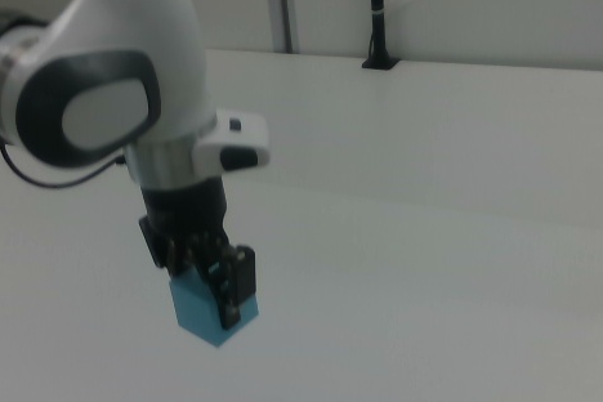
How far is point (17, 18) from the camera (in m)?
0.642
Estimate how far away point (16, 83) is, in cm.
56.0
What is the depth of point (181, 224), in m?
0.698
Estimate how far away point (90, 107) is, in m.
0.566
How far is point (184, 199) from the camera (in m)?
0.684
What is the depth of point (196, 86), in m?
0.639
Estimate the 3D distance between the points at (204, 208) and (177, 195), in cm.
2.9
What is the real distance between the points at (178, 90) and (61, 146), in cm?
10.9
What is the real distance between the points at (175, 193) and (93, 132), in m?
0.127
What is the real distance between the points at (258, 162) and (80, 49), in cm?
18.2
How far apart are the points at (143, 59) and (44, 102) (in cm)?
8.3
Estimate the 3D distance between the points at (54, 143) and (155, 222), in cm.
16.0
